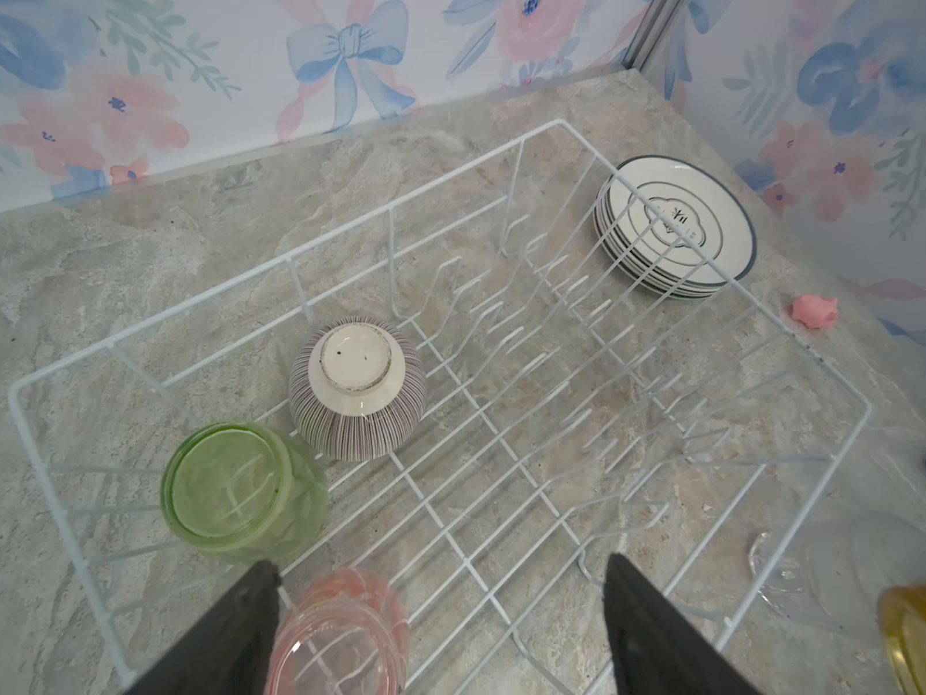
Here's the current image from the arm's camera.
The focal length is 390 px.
Operator: What distance lies between the rack at pixel x=488, y=414 and the tips of the gripper (cm)?
Robot: Something like 27.1 centimetres.
